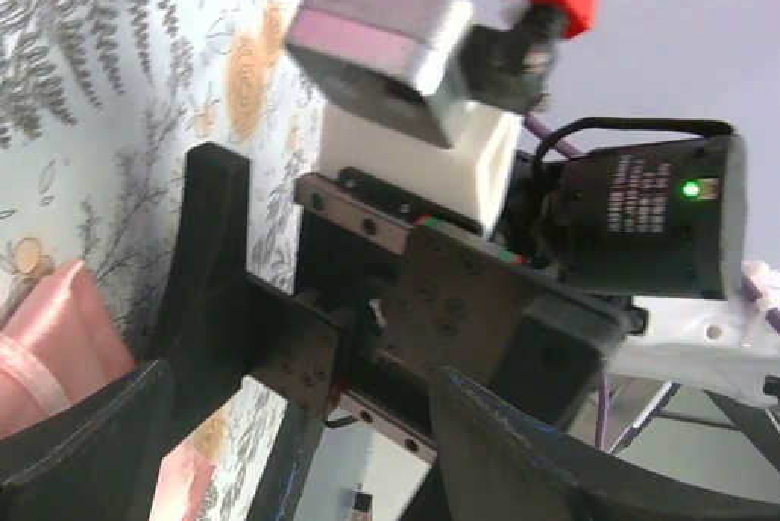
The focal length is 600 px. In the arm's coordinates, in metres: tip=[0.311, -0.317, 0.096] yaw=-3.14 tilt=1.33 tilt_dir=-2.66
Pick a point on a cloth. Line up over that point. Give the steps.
Cloth: pixel (28, 82)
Going straight down, the gripper lands at: (84, 344)
Offset right in the picture: about 0.007 m, after correcting for the viewing angle (in raw pixels, the point is left of the landing spot)
Offset up in the picture: about 0.068 m
Picture right, in the arm's axes = (cos(yaw), sin(yaw)) = (cos(-3.14), sin(-3.14)) = (-1.000, -0.002)
Picture up, in the arm's axes = (-sin(yaw), cos(yaw)) = (0.002, -1.000)
Move = offset right * picture right + offset up * picture up = 0.007 * (-1.000, -0.002) + 0.068 * (0.002, -1.000) = (-0.007, -0.068) m
Target = tip + move = (0.311, -0.317) + (-0.007, -0.068) = (0.304, -0.385) m
Length of the move = sqrt((-0.007)^2 + (-0.068)^2) = 0.068 m
Already lined up (within 0.02 m)? 0.068 >= 0.02, so no
